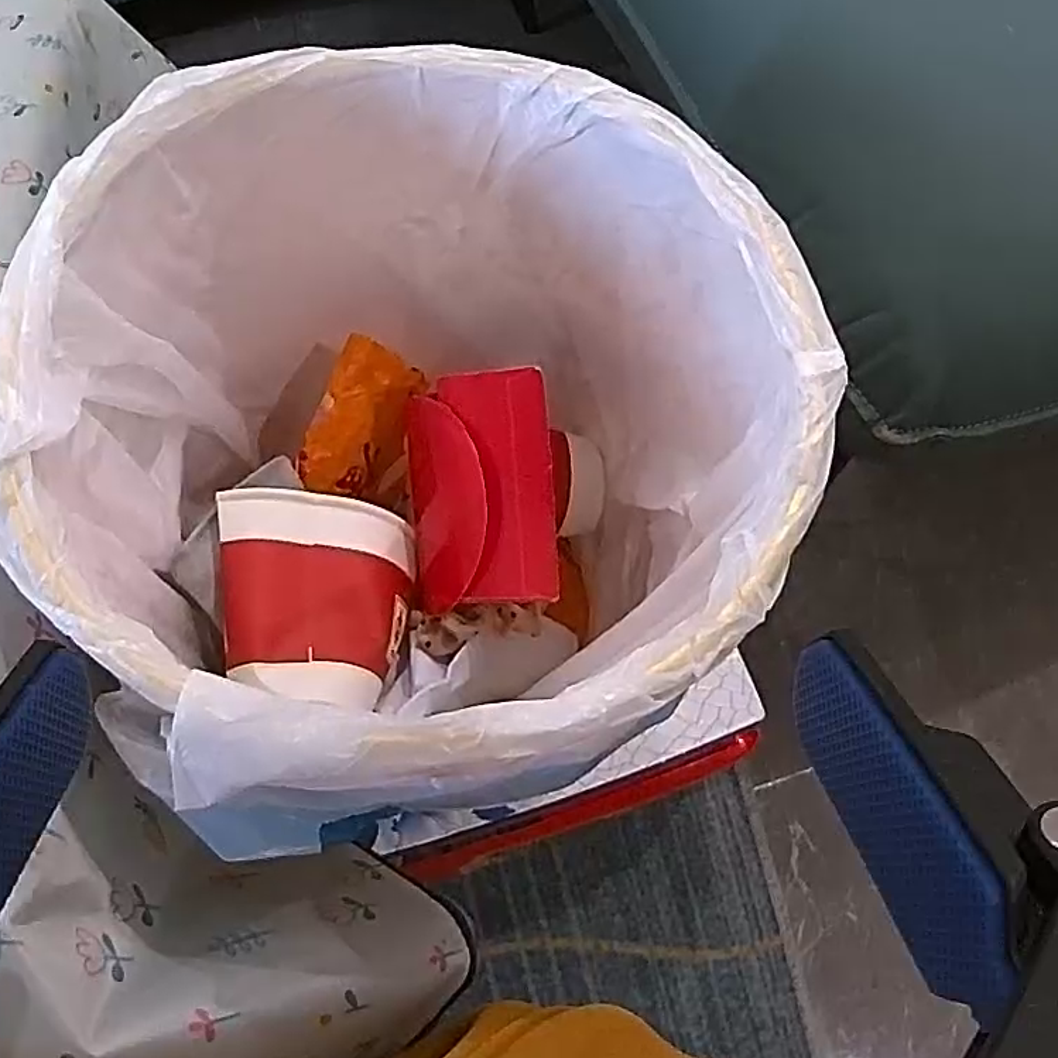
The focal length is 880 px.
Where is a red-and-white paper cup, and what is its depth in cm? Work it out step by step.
Location: (317, 575)
Endpoints: (219, 588), (407, 609)
Apparent size = √((407 - 219)² + (609 - 588)²) = 189 px
Real size ≈ 7.5 cm
Distance = focal length × real size / apparent size = 880 × 7.5 / 189 = 34.9 cm
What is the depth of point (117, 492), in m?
0.28
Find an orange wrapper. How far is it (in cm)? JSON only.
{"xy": [356, 441], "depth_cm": 38.4}
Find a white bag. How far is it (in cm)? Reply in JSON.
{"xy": [458, 205], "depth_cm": 35.7}
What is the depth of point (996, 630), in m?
0.65
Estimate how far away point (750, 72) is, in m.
0.49
